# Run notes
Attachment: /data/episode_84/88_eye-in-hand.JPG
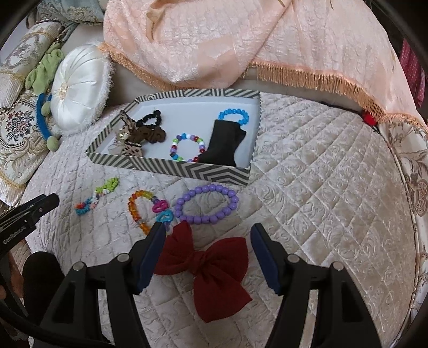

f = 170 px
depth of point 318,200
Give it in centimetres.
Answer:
17.6 centimeters.
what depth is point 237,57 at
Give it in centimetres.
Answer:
28.9 centimeters.
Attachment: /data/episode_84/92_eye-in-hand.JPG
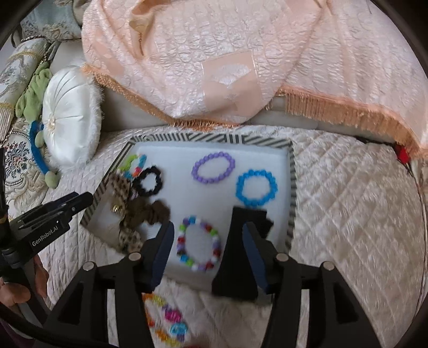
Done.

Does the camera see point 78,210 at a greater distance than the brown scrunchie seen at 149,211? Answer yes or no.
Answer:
No.
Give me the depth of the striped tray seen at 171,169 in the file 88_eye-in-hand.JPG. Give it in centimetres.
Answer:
22.3 centimeters.
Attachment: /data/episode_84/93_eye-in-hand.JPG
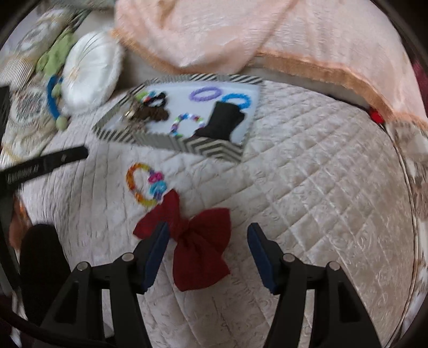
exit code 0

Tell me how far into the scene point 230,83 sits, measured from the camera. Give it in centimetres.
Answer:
32.5 centimeters.
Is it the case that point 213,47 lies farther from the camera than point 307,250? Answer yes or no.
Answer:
Yes.
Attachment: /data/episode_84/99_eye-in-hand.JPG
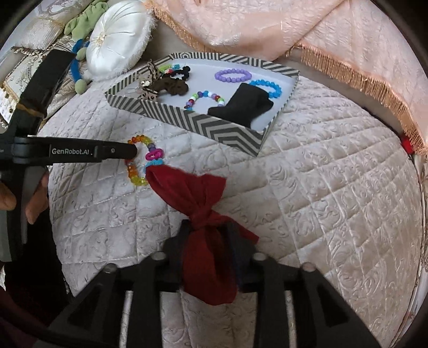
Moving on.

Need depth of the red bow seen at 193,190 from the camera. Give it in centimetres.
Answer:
12.8 centimeters.
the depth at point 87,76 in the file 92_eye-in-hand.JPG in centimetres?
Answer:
29.4 centimeters.
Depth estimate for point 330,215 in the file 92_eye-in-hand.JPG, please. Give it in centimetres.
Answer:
17.7 centimeters.
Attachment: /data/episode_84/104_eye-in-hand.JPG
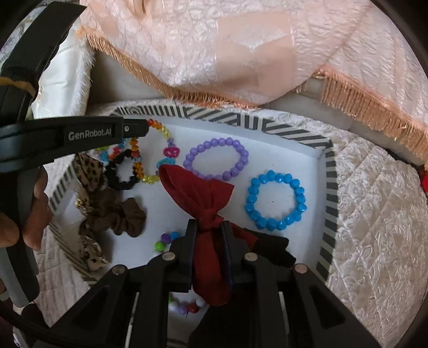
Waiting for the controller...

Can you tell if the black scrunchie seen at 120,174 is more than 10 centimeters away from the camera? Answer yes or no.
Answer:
Yes.
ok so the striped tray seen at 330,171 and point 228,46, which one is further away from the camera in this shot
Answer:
Point 228,46.
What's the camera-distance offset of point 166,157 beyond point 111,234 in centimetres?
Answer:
4.0 centimeters.
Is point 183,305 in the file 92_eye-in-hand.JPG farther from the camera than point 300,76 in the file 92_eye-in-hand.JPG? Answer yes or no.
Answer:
No.
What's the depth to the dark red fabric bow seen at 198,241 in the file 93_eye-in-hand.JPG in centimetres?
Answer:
13.7 centimeters.
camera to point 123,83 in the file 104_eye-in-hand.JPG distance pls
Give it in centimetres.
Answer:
33.3 centimeters.
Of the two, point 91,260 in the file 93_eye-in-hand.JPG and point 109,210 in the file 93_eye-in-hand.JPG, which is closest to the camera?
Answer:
Point 91,260 in the file 93_eye-in-hand.JPG.
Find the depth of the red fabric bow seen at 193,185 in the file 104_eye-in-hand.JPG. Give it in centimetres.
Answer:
13.1 centimeters.
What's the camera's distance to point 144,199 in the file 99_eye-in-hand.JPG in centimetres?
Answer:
15.5 centimeters.
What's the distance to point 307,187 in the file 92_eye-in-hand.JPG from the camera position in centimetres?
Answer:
21.1 centimeters.
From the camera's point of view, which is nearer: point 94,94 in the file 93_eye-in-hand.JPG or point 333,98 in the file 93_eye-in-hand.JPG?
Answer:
Point 333,98 in the file 93_eye-in-hand.JPG.
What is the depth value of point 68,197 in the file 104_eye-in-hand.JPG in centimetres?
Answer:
19.3 centimeters.
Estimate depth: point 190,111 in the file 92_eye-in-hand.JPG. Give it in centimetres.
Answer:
28.8 centimeters.
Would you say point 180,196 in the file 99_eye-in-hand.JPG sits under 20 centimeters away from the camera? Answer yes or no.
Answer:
Yes.
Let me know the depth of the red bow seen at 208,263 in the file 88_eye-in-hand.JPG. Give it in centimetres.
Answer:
13.6 centimeters.
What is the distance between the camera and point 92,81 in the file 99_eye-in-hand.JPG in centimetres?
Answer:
50.1 centimeters.
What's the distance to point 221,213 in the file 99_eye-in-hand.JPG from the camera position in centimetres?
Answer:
14.1 centimeters.
